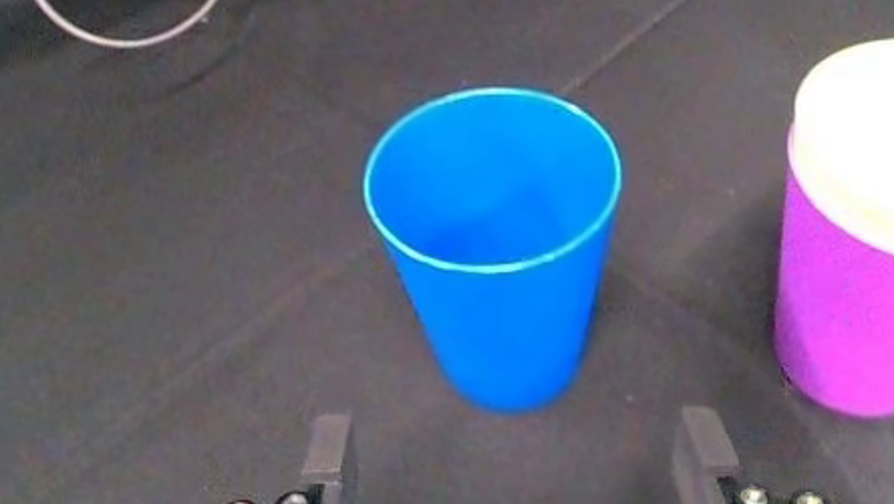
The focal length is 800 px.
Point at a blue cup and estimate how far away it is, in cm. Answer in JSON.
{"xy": [494, 240], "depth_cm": 25.3}
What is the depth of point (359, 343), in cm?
26.5
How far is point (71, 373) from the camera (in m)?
0.267
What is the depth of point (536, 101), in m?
0.216
